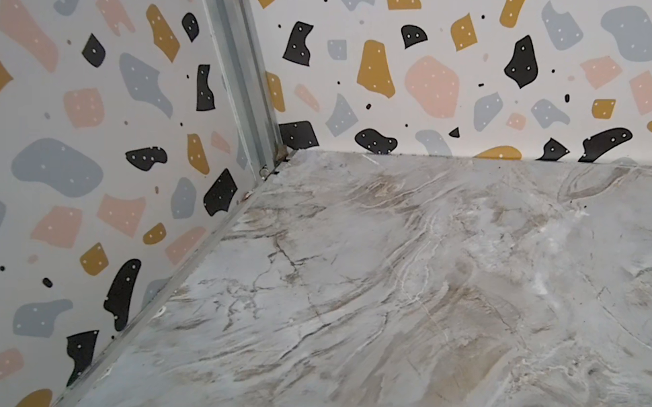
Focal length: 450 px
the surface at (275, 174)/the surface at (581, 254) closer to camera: The surface at (581, 254)
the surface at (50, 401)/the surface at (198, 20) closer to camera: The surface at (50, 401)
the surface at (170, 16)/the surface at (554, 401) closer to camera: The surface at (554, 401)
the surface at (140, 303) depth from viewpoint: 42.2 centimetres
